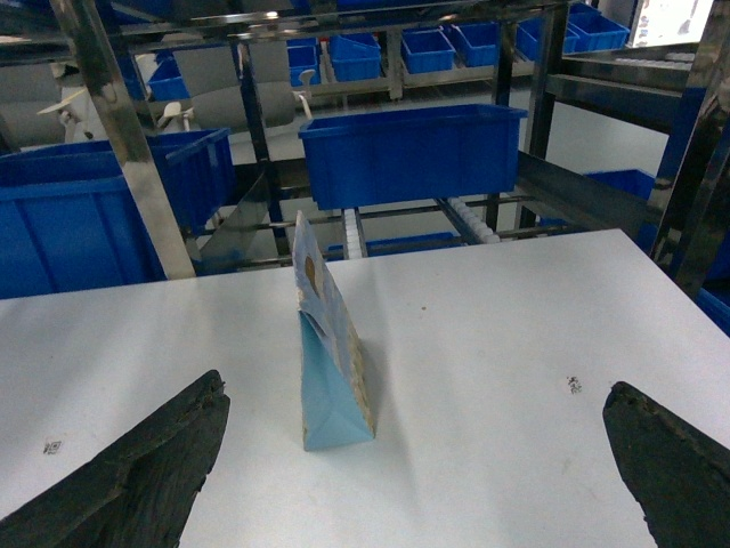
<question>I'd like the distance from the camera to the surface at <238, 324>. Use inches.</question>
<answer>19.9 inches</answer>
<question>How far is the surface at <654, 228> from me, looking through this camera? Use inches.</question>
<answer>25.0 inches</answer>
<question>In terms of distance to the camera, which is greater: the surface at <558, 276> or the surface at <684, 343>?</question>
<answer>the surface at <558, 276></answer>
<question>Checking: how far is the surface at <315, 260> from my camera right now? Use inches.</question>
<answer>14.2 inches</answer>
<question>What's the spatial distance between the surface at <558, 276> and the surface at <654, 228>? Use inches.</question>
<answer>8.3 inches</answer>
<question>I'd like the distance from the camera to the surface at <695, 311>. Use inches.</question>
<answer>18.6 inches</answer>
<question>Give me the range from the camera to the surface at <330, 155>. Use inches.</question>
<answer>37.1 inches</answer>
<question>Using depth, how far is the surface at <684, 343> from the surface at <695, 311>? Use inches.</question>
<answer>2.2 inches</answer>
